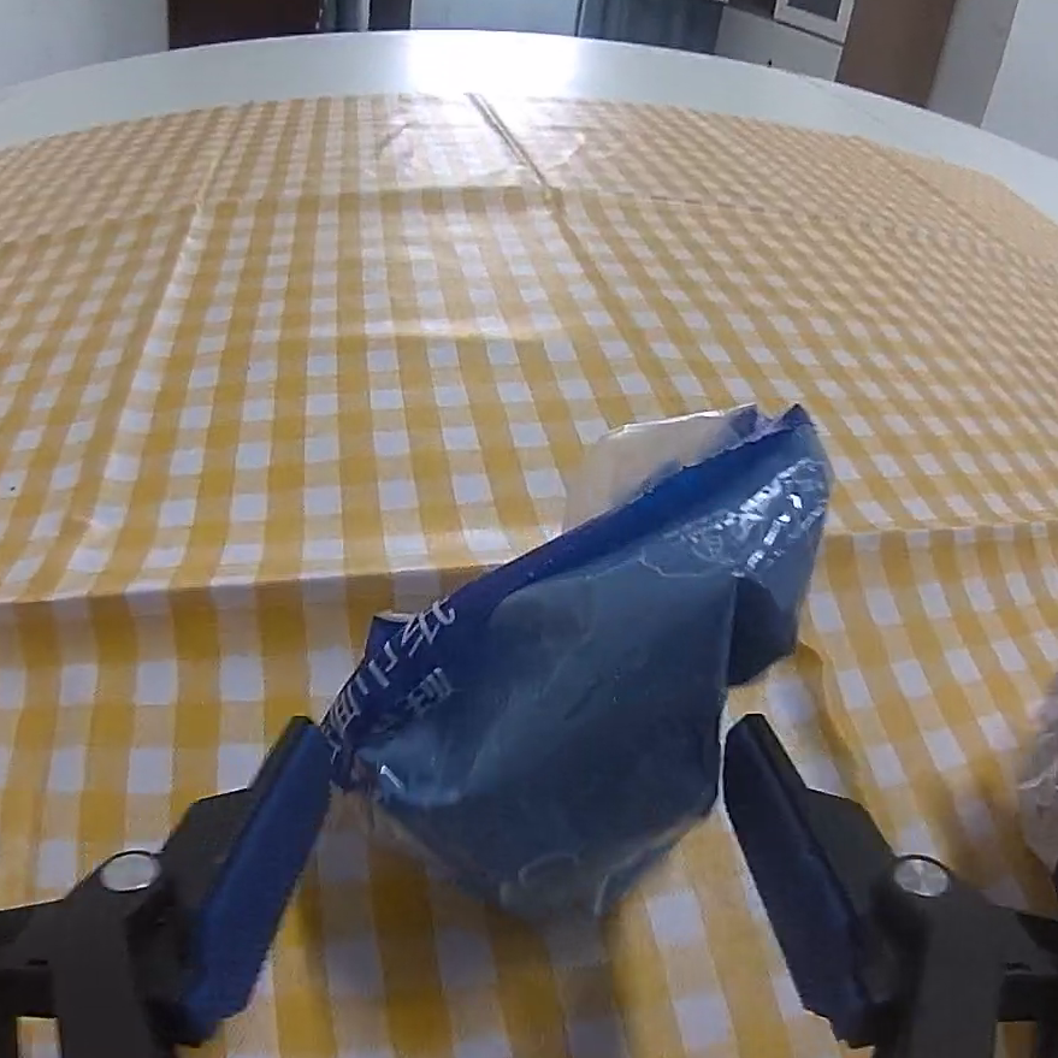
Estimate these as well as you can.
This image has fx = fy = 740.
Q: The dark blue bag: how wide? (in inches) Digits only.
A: 1.8
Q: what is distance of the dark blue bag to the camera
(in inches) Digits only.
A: 3.8
